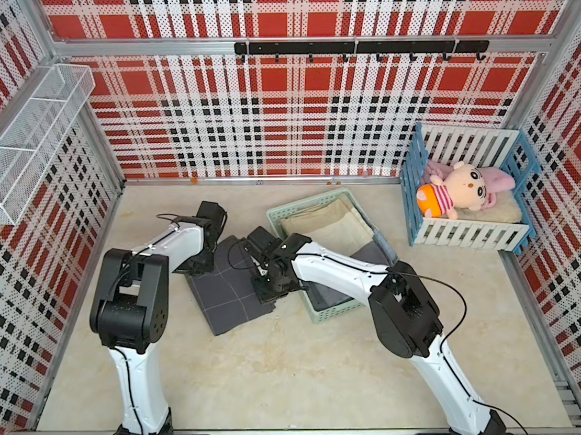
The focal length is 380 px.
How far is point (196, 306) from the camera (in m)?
0.940
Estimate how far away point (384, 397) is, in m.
0.828
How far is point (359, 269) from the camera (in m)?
0.627
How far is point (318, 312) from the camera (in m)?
0.870
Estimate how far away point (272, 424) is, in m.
0.788
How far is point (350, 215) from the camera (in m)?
1.056
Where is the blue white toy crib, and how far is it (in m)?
(511, 148), 1.114 m
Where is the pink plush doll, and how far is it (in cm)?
(450, 188), 98.6 cm
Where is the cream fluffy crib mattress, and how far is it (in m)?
(505, 207), 1.049 m
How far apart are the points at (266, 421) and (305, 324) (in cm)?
22.7
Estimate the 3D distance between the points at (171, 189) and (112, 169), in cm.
18.7
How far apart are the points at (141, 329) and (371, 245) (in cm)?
62.4
